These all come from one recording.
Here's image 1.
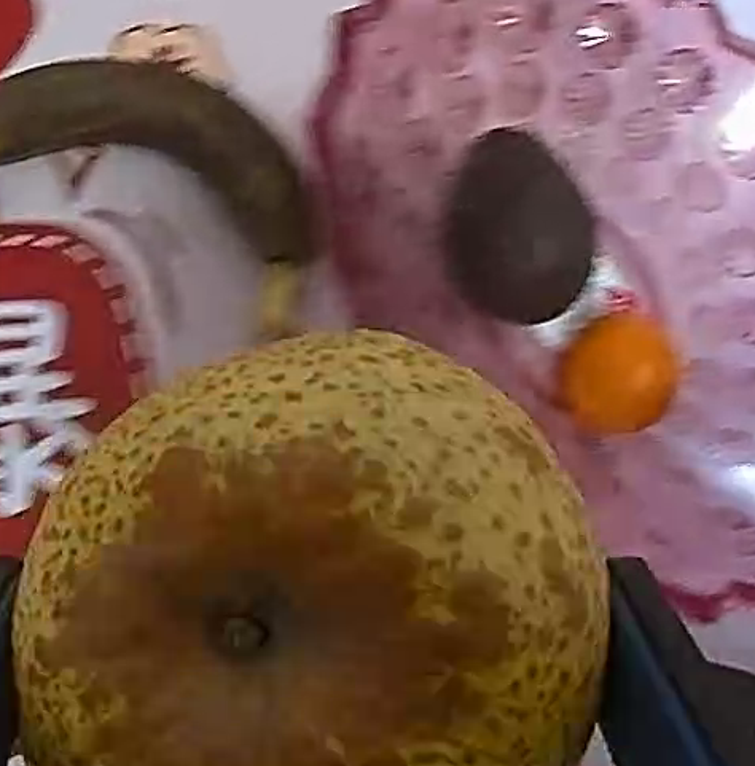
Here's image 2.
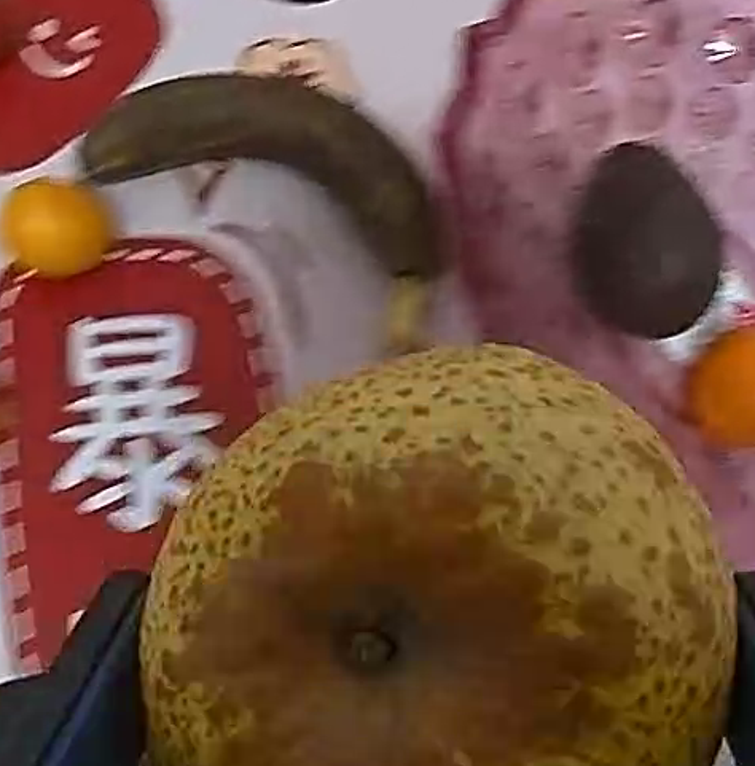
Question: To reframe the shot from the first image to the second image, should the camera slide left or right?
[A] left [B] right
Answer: [A]

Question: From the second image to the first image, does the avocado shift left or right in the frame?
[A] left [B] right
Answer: [A]

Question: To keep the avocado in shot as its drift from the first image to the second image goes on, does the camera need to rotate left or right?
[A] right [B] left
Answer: [A]

